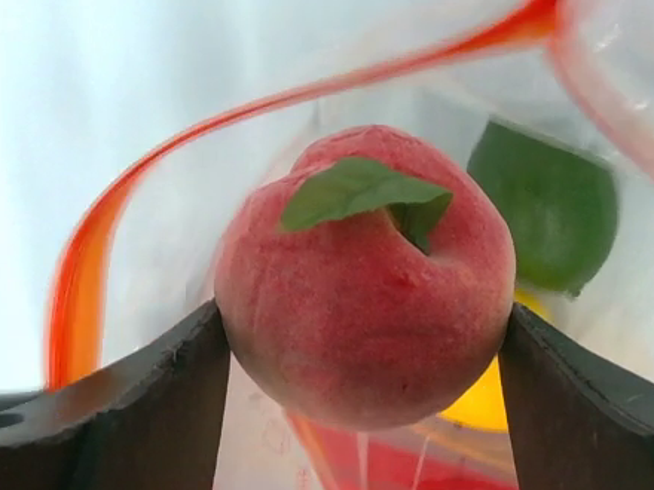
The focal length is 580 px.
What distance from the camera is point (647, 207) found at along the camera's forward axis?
26.9 centimetres

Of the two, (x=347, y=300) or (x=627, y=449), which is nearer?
(x=627, y=449)

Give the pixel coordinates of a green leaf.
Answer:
(353,190)

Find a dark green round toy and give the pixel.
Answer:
(552, 207)

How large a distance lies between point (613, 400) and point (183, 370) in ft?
0.23

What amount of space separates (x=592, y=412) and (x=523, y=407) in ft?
0.12

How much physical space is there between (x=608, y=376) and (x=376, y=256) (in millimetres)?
63

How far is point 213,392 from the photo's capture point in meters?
0.13

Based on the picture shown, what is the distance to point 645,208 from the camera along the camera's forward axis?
0.27 meters

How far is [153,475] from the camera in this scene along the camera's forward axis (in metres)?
0.09

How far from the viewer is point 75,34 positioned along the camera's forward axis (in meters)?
0.38

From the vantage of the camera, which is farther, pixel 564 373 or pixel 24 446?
pixel 564 373

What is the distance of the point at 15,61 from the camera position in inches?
15.74

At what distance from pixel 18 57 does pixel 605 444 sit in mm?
430

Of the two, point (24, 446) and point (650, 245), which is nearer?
point (24, 446)

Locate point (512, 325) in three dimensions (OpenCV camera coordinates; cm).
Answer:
(4.1, 1.8, 12.7)

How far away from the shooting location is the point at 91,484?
0.241 feet

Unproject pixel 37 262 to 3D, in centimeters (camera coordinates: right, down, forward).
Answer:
(-20.1, 1.2, 42.1)

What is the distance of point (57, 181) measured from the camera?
1.325ft
